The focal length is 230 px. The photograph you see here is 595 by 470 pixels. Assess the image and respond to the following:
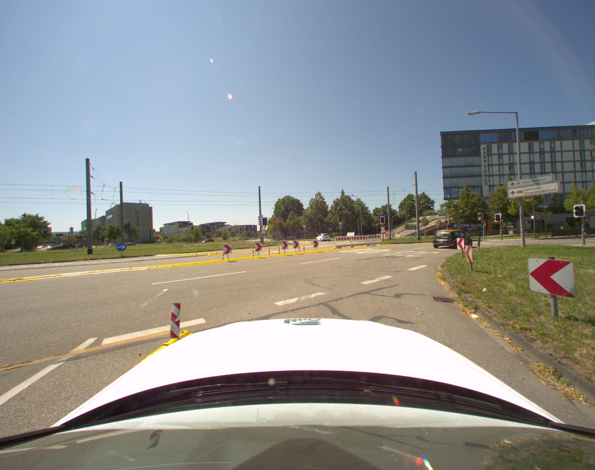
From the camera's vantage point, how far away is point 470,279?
5.68 meters

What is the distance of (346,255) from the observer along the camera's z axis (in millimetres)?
13930

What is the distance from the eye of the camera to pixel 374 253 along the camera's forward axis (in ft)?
49.9

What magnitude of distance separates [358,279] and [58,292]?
28.5ft

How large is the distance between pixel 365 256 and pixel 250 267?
6913mm

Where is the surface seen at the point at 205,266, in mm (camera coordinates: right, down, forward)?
(-4228, 1433, 10513)

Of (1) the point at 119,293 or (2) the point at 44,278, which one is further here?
(2) the point at 44,278

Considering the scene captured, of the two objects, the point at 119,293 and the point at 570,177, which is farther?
the point at 570,177

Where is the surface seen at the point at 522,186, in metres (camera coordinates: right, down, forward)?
(15.69, -3.33, 15.74)

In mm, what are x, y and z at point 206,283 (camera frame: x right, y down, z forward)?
(-2889, 1515, 7327)

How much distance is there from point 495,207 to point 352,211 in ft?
103

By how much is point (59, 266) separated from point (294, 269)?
12960mm

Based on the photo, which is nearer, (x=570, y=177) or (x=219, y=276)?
(x=219, y=276)

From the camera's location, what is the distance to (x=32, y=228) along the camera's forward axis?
6444 cm

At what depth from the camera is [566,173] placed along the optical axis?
205 feet

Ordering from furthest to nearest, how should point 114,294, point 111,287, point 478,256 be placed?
point 478,256 → point 111,287 → point 114,294

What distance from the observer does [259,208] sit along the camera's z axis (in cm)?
3464

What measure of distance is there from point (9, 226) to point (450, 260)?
107 metres

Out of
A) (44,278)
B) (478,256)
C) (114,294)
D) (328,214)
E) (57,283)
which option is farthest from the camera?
(328,214)

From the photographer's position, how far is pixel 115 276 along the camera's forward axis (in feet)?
29.2

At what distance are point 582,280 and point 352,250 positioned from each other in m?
12.7

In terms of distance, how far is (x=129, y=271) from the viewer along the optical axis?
9.86 metres

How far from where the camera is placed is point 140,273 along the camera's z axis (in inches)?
370
